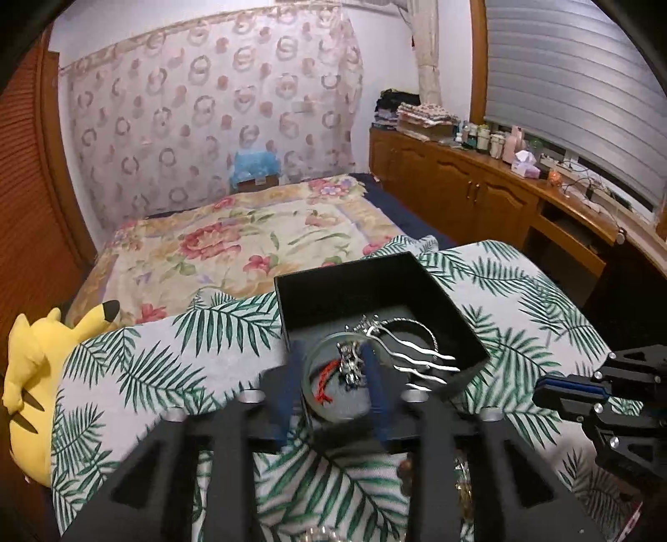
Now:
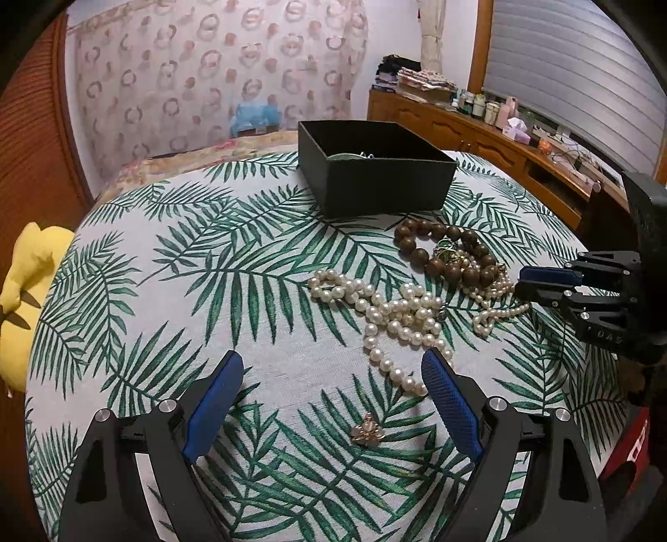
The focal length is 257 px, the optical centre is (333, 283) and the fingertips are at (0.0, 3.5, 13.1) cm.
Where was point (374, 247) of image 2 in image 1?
[373, 485]
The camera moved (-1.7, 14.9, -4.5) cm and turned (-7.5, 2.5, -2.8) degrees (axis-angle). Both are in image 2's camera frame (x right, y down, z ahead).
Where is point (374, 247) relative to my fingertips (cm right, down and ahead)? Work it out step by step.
Match in image 1: (373, 485)
Lens distortion: too large to triangulate
Depth ≈ 19.8 cm
Right of the camera = (x - centre x) * depth / focal length = (374 - 333) * 19.8 / 257 = 3.2 cm
Down from the camera = (y - centre y) * depth / focal length = (247 - 283) * 19.8 / 257 = -2.8 cm
Offset = (right, down, depth) - fingertips = (3.2, -2.8, 19.8) - (0.0, 3.5, 13.1) = (3.2, -6.3, 6.7) cm
Between the fingers? no
